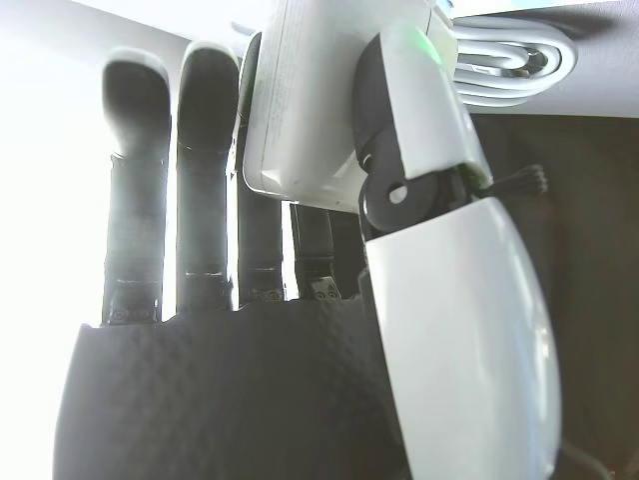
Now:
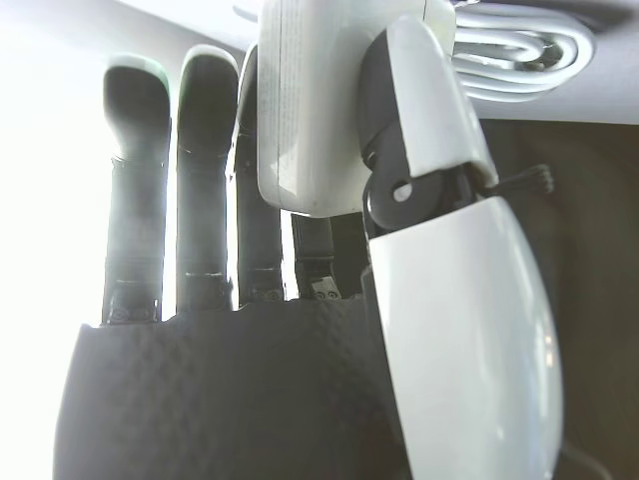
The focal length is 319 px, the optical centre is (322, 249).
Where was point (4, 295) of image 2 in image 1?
[21, 304]
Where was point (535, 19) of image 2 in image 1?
[519, 31]
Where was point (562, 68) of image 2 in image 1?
[547, 74]
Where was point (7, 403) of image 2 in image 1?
[28, 406]
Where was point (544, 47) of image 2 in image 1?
[529, 55]
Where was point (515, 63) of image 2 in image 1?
[502, 70]
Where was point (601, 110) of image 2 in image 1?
[590, 105]
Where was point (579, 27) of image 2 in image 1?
[561, 37]
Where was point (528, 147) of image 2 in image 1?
[521, 141]
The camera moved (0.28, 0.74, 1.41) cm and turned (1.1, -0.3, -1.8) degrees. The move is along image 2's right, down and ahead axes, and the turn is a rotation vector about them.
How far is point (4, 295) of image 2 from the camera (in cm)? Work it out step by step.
In image 1: (21, 304)
Lens distortion: too large to triangulate
Estimated depth ~ 27.8 cm
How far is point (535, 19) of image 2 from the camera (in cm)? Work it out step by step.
In image 1: (519, 31)
Lens distortion: too large to triangulate
Estimated depth ~ 18.4 cm
